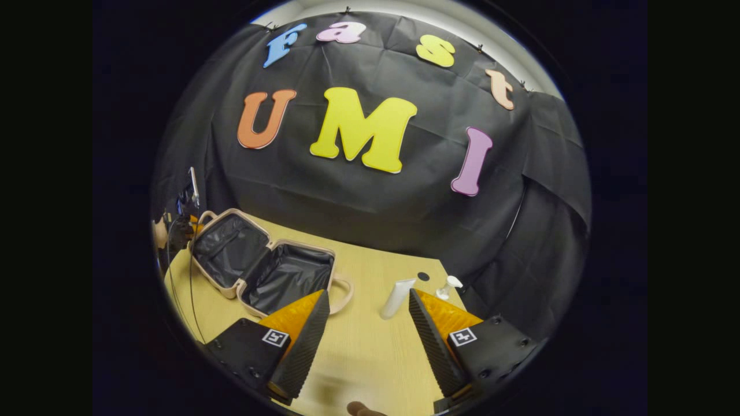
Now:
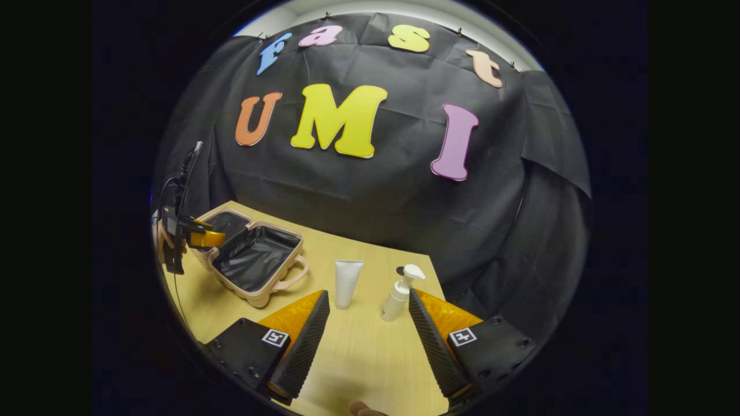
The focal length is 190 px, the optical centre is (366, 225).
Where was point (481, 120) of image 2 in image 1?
[494, 142]
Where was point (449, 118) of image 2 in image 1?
[470, 141]
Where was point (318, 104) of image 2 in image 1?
[344, 111]
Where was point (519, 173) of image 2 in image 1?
[518, 188]
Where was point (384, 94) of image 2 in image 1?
[414, 110]
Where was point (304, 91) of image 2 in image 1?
[326, 94]
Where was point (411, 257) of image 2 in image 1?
[427, 264]
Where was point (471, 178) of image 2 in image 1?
[480, 193]
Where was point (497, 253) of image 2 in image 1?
[495, 256]
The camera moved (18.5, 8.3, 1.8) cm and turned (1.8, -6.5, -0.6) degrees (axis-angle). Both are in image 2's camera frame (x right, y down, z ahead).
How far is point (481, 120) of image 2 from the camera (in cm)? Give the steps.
In image 1: (494, 142)
Lens distortion: too large to triangulate
Depth by eye ≈ 57.3 cm
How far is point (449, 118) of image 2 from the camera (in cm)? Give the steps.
In image 1: (470, 141)
Lens distortion: too large to triangulate
Depth by eye ≈ 58.8 cm
